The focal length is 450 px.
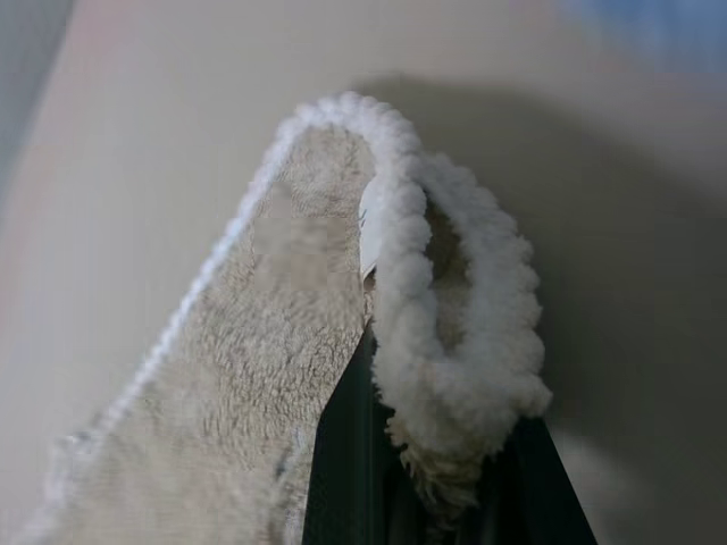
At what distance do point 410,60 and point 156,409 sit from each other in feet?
0.446

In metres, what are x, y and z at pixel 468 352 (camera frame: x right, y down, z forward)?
(0.016, 0.012, 0.065)

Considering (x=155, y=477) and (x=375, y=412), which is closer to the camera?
(x=375, y=412)

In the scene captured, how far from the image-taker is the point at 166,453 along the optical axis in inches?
5.64

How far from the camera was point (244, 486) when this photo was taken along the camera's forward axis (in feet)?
0.375

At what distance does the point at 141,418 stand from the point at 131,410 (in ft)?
0.038

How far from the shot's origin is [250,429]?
114mm

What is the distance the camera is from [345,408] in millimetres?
62

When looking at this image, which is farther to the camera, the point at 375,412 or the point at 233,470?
the point at 233,470

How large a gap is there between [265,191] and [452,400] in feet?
0.260

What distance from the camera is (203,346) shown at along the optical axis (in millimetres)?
130

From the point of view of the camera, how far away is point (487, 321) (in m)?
0.067

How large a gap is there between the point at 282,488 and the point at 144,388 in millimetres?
83

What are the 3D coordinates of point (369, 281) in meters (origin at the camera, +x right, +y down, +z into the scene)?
(0.002, 0.001, 0.076)

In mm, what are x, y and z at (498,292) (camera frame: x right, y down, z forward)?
(22, 3, 70)

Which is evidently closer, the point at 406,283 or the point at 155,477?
the point at 406,283

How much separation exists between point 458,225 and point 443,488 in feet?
0.139

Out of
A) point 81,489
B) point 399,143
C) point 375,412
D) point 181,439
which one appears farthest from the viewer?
point 81,489

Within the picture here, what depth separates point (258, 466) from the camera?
0.112m

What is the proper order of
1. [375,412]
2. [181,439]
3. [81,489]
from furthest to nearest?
1. [81,489]
2. [181,439]
3. [375,412]

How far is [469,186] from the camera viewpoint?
8.9 cm

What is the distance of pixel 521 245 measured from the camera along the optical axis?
0.258 ft

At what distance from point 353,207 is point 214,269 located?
0.055 metres
